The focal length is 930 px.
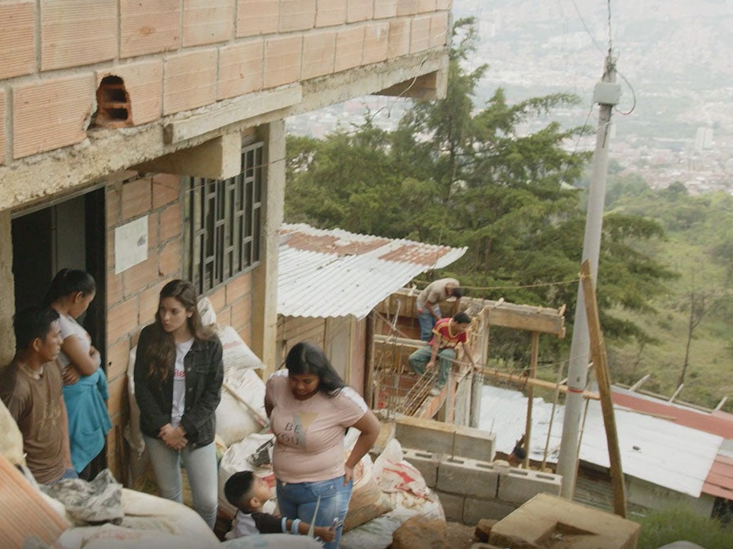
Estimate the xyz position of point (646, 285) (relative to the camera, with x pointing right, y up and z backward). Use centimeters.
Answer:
(689, -28, -2297)

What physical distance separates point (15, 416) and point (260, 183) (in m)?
3.64

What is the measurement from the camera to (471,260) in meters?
23.1

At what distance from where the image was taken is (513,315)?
13.9 metres

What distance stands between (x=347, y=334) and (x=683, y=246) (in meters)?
23.0

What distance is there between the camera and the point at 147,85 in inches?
146

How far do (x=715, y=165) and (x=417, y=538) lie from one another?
38.6 meters

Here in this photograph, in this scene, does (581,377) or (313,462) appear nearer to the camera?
(313,462)

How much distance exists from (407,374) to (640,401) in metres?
7.72

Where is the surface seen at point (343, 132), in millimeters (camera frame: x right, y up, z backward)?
(-635, 3965, -26029)

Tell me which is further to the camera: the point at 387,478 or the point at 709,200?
the point at 709,200

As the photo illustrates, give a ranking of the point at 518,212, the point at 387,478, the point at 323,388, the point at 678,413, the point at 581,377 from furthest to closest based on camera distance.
the point at 518,212, the point at 678,413, the point at 581,377, the point at 387,478, the point at 323,388

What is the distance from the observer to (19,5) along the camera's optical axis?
288 centimetres

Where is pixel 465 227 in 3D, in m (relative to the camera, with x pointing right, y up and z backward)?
(2.53, 1.20, -23.81)

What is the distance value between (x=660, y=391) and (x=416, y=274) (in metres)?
19.5

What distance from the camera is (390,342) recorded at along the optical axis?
13.3m

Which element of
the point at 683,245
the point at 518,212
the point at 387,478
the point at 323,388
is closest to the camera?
the point at 323,388

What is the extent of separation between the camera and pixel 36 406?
3.97m

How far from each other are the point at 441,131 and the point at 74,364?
21708mm

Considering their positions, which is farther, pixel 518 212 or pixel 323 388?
pixel 518 212

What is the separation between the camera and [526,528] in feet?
13.1

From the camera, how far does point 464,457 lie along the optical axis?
7.65 meters

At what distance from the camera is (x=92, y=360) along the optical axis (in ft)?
14.8
